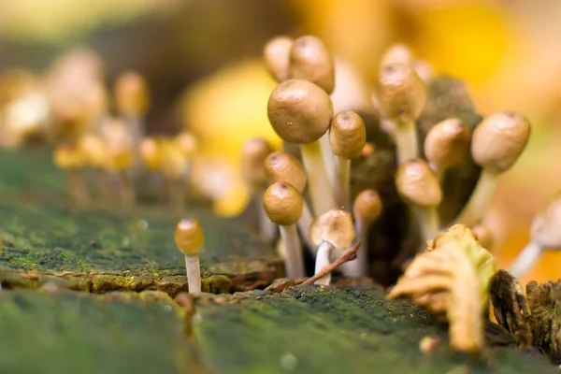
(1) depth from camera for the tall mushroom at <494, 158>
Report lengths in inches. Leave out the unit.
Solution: 6.7
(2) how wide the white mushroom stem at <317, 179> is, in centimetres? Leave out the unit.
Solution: 0.4
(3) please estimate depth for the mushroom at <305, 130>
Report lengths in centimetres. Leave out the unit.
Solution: 15.9
